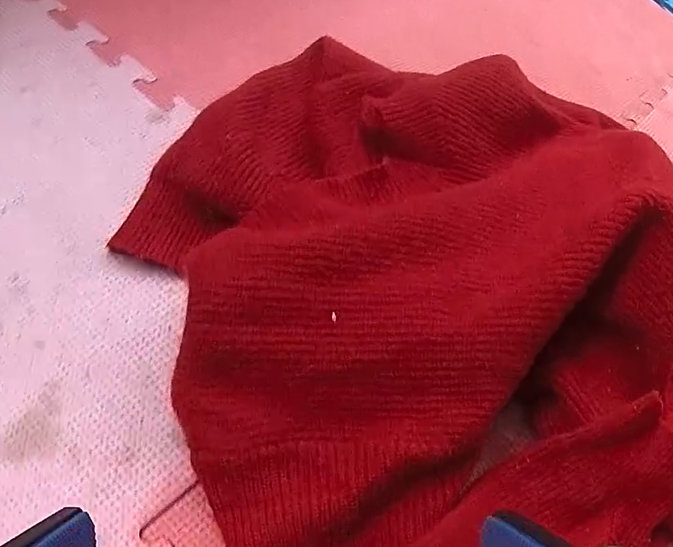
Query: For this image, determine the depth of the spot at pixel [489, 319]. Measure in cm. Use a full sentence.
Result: In this image, the depth of the spot at pixel [489, 319] is roughly 31.2 cm.
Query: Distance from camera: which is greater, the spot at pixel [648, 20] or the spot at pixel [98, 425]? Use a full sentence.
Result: Between the spot at pixel [648, 20] and the spot at pixel [98, 425], the object deeper in the scene is the spot at pixel [648, 20].
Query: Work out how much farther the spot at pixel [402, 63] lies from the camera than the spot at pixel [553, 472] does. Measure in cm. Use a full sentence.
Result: The depth offset of the spot at pixel [402, 63] relative to the spot at pixel [553, 472] is 24.0 cm.
